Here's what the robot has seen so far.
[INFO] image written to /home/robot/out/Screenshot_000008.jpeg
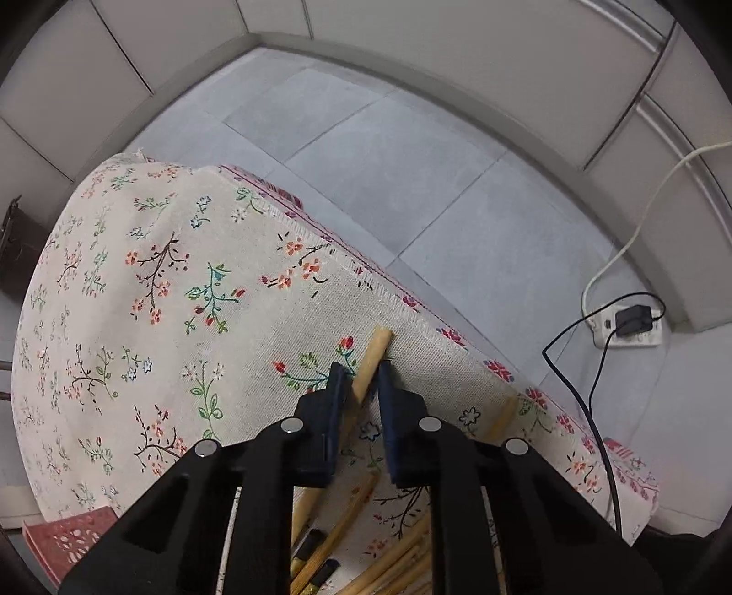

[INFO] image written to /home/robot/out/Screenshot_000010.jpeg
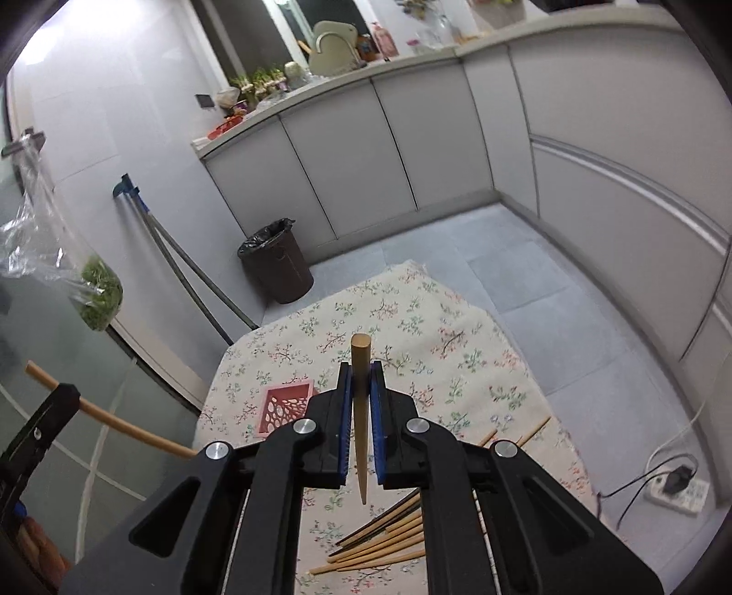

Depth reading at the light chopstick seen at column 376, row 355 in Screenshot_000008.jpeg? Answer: About 118 mm from the camera.
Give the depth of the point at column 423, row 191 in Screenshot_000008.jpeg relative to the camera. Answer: Depth: 446 mm.
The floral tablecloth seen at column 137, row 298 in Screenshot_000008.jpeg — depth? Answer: Its depth is about 141 mm.
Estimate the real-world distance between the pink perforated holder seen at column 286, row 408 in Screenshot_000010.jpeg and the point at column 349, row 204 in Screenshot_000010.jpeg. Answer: It's about 1041 mm.
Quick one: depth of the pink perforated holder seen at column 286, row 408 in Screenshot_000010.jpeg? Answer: That's 366 mm.
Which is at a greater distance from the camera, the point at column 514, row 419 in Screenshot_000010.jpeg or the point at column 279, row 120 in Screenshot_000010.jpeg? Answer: It would be the point at column 279, row 120 in Screenshot_000010.jpeg.
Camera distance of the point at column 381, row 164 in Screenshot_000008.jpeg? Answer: That's 468 mm.
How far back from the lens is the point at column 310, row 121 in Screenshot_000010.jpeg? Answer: Looks like 971 mm.
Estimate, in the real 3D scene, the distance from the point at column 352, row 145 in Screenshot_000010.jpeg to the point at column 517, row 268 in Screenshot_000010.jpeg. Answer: Just about 810 mm.
